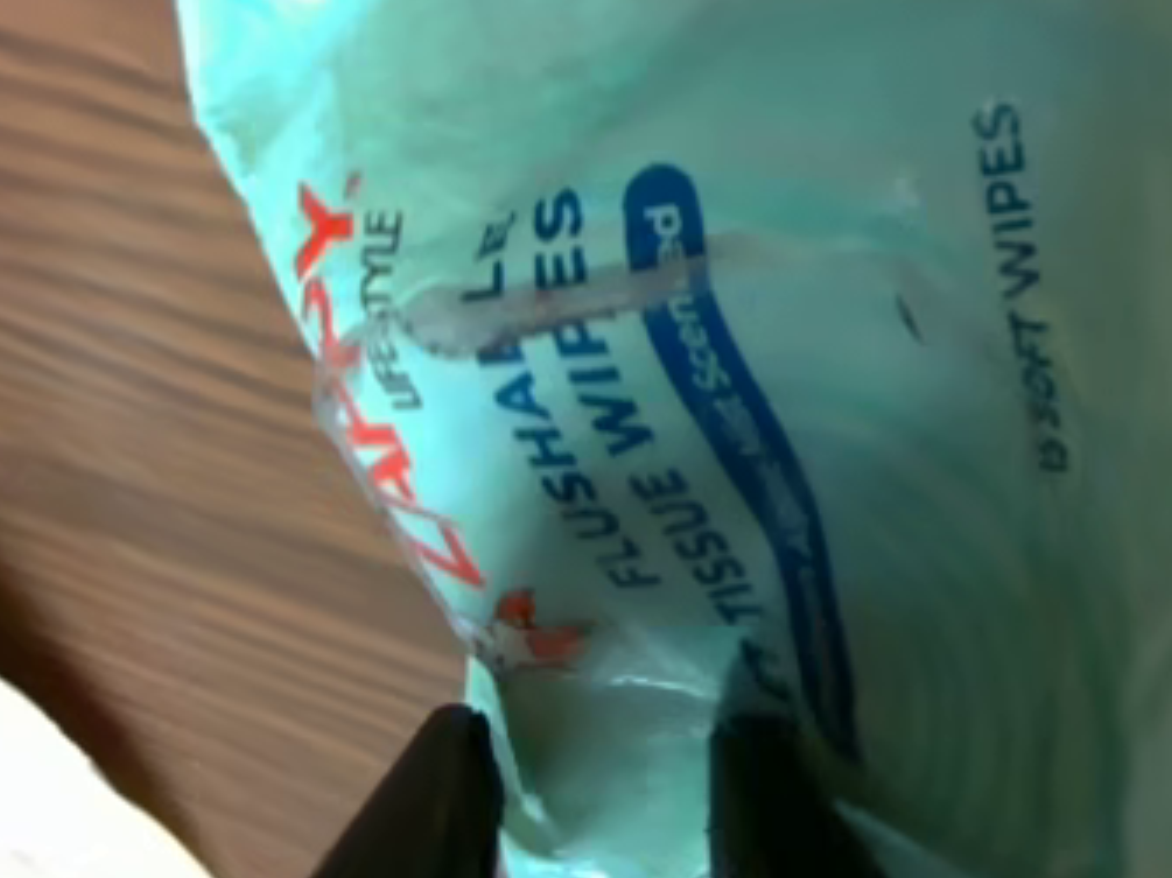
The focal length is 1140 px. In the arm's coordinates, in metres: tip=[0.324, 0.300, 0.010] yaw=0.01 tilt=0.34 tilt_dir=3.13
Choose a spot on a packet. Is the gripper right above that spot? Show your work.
Packet: pixel (753, 92)
Going straight down, the gripper lands at: (634, 772)
Error right in the picture ≈ 0.005 m
Error up in the picture ≈ 0.055 m
Picture right, in the arm's axes = (cos(yaw), sin(yaw)) = (cos(0.01), sin(0.01)) = (1.000, 0.010)
Picture up, in the arm's axes = (-sin(yaw), cos(yaw)) = (-0.010, 1.000)
Move = error right * picture right + error up * picture up = 0.005 * (1.000, 0.010) + 0.055 * (-0.010, 1.000) = (0.004, 0.055) m
New position = tip + move = (0.324, 0.300) + (0.004, 0.055) = (0.328, 0.355) m
Length of the move = sqrt(0.004^2 + 0.055^2) = 0.055 m
Lined up (within 0.02 m)? 0.055 >= 0.02, so no
